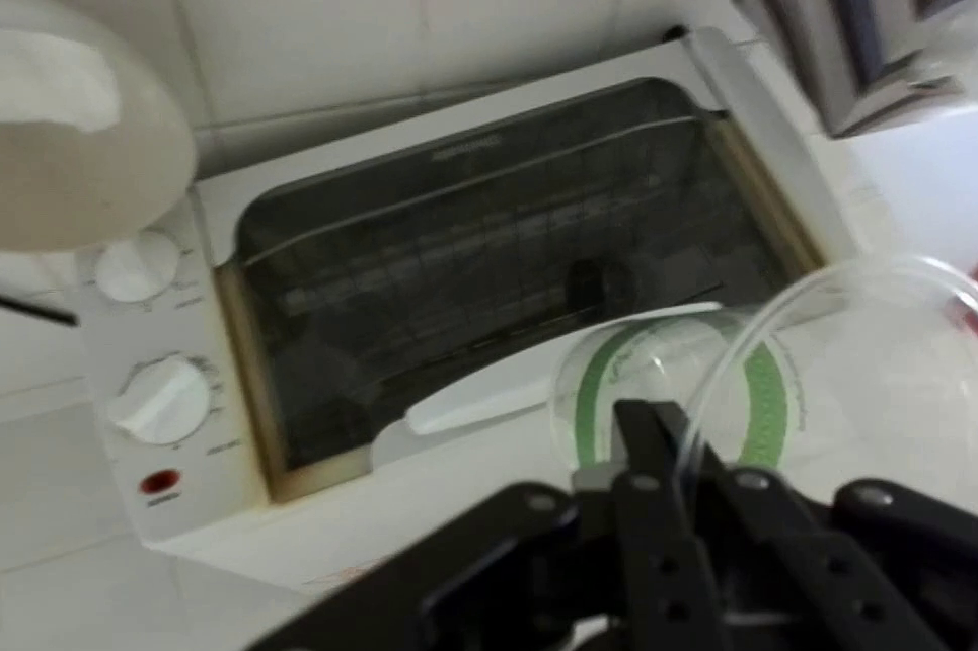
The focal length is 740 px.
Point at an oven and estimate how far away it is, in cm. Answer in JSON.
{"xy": [362, 266], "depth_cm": 40.5}
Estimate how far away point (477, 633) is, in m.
0.106
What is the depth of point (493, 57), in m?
0.409
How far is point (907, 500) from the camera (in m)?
0.119
